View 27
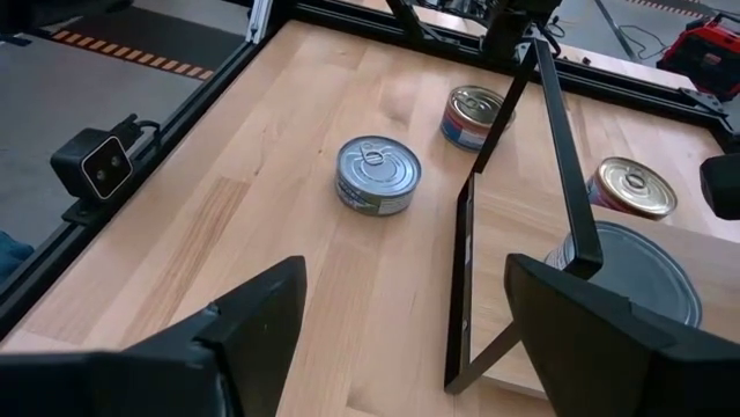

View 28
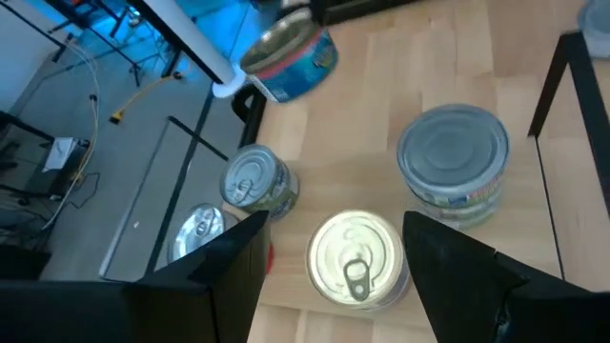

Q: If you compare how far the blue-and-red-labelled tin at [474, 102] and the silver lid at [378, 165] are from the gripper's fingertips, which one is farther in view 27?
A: the blue-and-red-labelled tin
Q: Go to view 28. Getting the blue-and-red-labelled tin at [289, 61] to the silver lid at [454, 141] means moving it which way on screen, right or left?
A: right
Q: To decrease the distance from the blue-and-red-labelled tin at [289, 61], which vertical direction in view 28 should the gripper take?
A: up
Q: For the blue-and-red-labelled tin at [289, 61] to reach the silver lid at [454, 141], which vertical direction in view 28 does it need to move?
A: down
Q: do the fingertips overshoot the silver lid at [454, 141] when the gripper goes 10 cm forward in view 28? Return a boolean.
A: false
